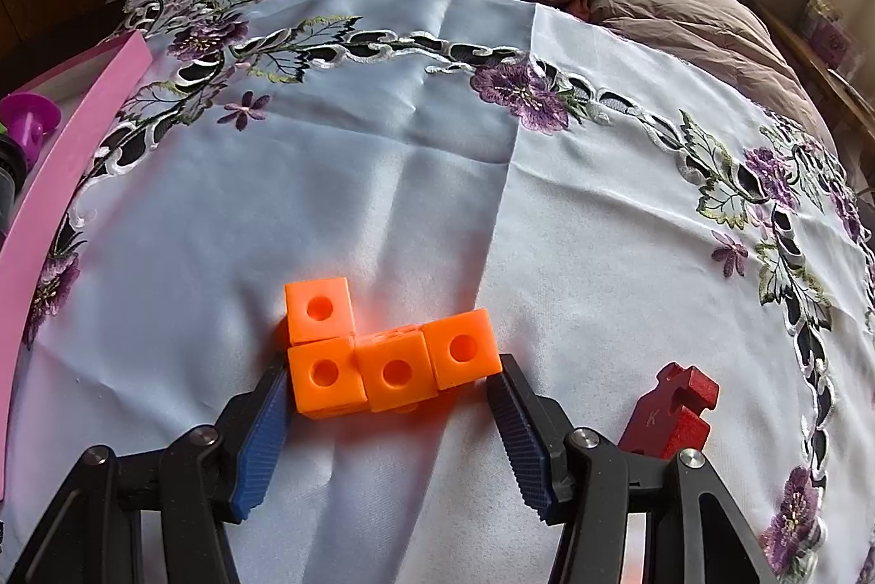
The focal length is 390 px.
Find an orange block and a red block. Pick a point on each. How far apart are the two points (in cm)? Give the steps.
Orange block: pixel (460, 342), depth ≈ 10.8 cm
Red block: pixel (667, 422), depth ≈ 8.9 cm
Offset across the image ≈ 7.0 cm
Depth offset = 10.8 - 8.9 = 1.9 cm
Total distance = √(offset across the image² + depth offset²) = √(7.0² + 1.9²) = 7.3 cm
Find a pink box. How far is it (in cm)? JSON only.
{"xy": [110, 65], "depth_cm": 17.1}
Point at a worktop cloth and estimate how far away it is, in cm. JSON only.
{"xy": [435, 146], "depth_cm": 17.1}
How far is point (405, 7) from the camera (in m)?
0.24
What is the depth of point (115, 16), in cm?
31.2
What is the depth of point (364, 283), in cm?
13.7
